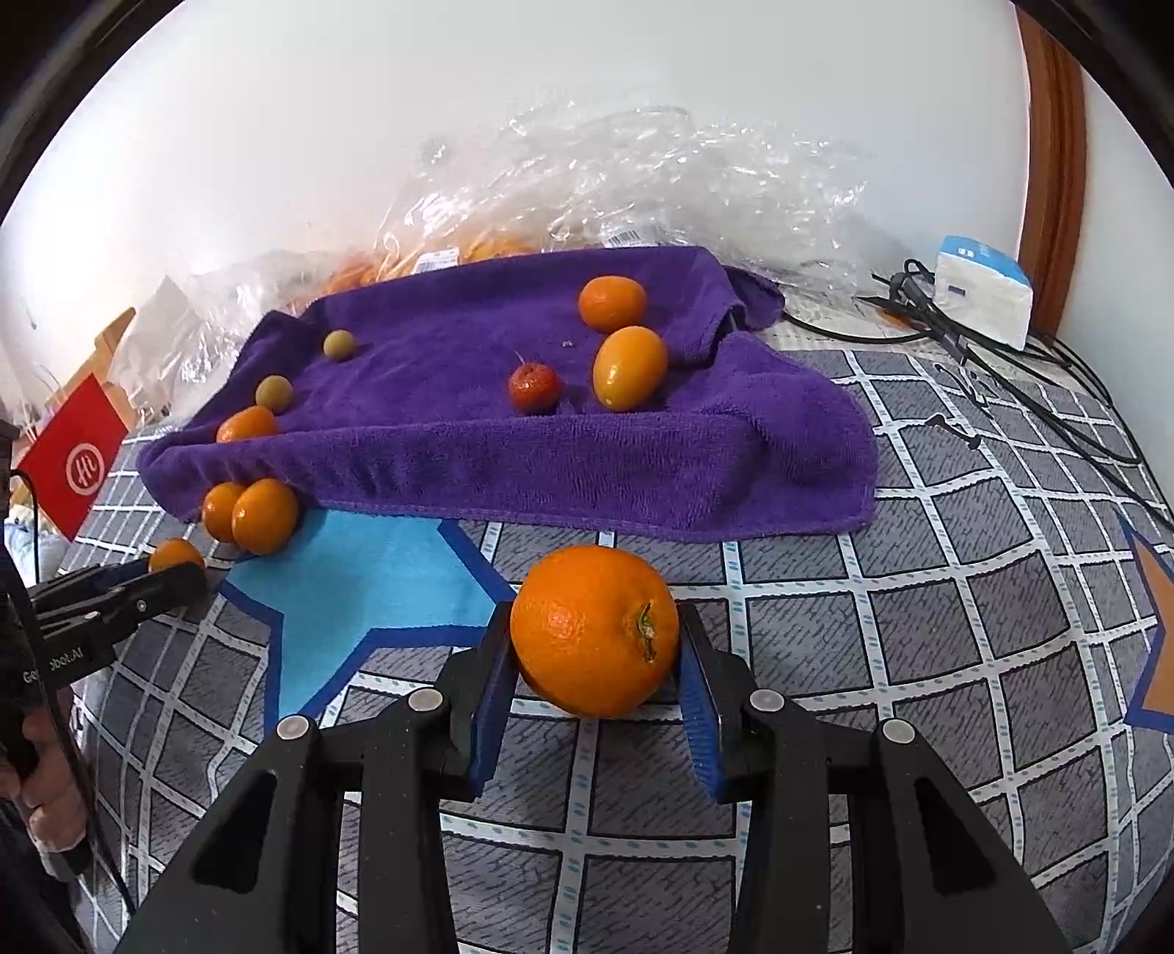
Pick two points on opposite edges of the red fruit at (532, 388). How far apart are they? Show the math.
Actual size ≈ 2.4 cm
Endpoints: (508, 388), (561, 388)
Size in the image = 561 − 508 = 53 px
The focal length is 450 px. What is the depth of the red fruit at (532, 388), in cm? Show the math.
Distance = focal length × actual size ÷ size in the image = 450 × 2.4 ÷ 53 = 20.4 cm
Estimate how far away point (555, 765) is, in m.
0.105
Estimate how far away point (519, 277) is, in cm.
29.3
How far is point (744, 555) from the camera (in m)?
0.144
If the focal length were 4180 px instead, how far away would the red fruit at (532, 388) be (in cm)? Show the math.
Distance = focal length × actual size ÷ size in the image = 4180 × 2.4 ÷ 53 = 189.3 cm
